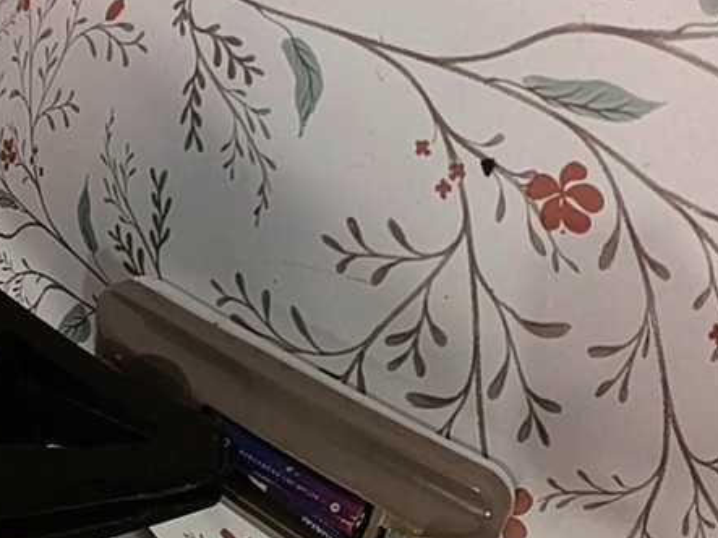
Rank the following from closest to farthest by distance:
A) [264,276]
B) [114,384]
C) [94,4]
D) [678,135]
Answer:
1. [678,135]
2. [114,384]
3. [264,276]
4. [94,4]

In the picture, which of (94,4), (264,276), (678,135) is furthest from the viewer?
(94,4)

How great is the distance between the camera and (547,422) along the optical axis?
0.12 meters

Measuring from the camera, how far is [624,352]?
4.15 inches

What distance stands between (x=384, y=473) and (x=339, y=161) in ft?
0.24

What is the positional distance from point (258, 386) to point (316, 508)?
0.03 meters

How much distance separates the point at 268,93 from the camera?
0.14m

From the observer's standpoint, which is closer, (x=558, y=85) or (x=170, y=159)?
(x=558, y=85)

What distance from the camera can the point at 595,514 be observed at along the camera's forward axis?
0.360 ft

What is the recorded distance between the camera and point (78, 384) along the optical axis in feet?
0.40

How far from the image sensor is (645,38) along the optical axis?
0.10 meters

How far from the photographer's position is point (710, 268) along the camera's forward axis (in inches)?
3.76

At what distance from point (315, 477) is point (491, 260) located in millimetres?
63

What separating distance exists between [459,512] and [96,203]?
158 mm

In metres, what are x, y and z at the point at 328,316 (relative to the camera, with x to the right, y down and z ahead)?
(-0.008, 0.012, 0.139)

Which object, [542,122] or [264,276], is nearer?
[542,122]

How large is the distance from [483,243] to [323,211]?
0.04 meters

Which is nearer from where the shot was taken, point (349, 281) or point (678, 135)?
point (678, 135)

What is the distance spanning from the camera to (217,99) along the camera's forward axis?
0.15 meters

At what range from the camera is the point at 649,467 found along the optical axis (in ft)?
0.34

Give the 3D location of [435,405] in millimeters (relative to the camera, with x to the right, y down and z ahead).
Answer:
(18, 32, 127)

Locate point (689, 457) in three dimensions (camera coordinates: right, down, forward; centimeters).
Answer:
(7.1, 3.9, 9.9)
